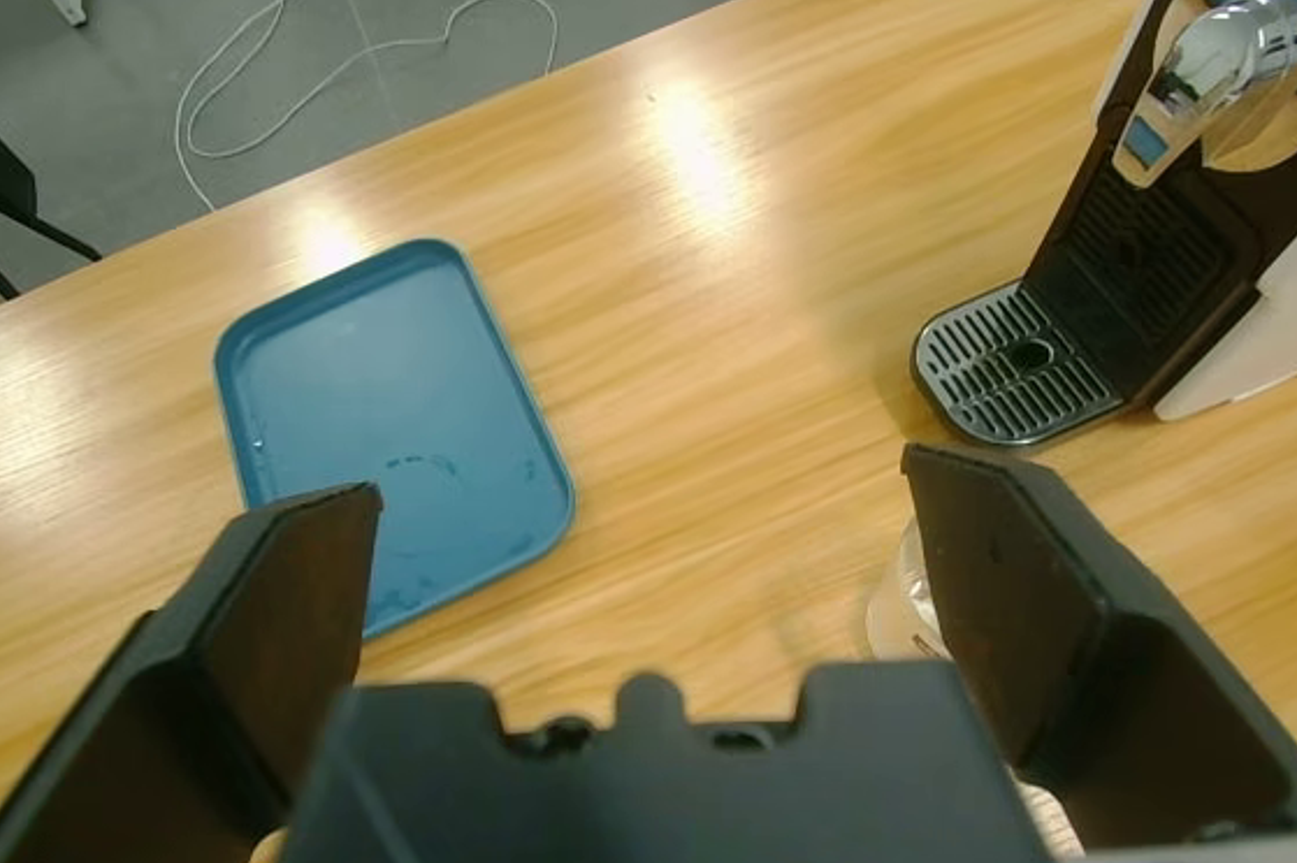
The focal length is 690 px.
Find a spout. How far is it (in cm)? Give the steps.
Position in the image: (1214, 61)
Opposite edges: (1168, 52), (1256, 128)
Size in the image = sqrt((1256 - 1168)^2 + (128 - 52)^2) = 116 px
Real size: about 3.5 cm
Depth = focal length * real size / size in the image = 690 * 3.5 / 116 = 20.8 cm
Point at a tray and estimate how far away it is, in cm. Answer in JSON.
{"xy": [395, 432], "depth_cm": 40.1}
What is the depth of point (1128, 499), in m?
0.332
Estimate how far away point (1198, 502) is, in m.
0.327
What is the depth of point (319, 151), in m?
1.612
